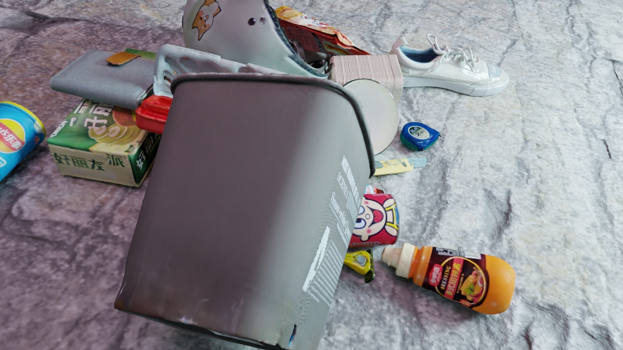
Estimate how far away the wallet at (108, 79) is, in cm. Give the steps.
Edges: (61, 70), (152, 91)
True size ≈ 13.2 cm
Size in pixels = √((152 - 61)² + (91 - 70)²) = 93 px
Focal length ≈ 450 px
Depth = focal length × true size / size in pixels = 450 × 13.2 / 93 = 63.9 cm
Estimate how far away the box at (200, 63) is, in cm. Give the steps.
Edges: (138, 126), (261, 66)
True size ≈ 17.7 cm
Size in pixels = √((261 - 138)² + (126 - 66)²) = 137 px
Depth = focal length × true size / size in pixels = 450 × 17.7 / 137 = 58.1 cm
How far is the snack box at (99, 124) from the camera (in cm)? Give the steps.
Edges: (104, 51), (104, 182)
True size ≈ 19.2 cm
Size in pixels = 182 - 51 = 131 px
Depth = focal length × true size / size in pixels = 450 × 19.2 / 131 = 66.0 cm
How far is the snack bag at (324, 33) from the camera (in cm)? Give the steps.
Edges: (275, 9), (369, 54)
True size ≈ 19.1 cm
Size in pixels = √((369 - 275)² + (54 - 9)²) = 104 px
Depth = focal length × true size / size in pixels = 450 × 19.1 / 104 = 82.6 cm
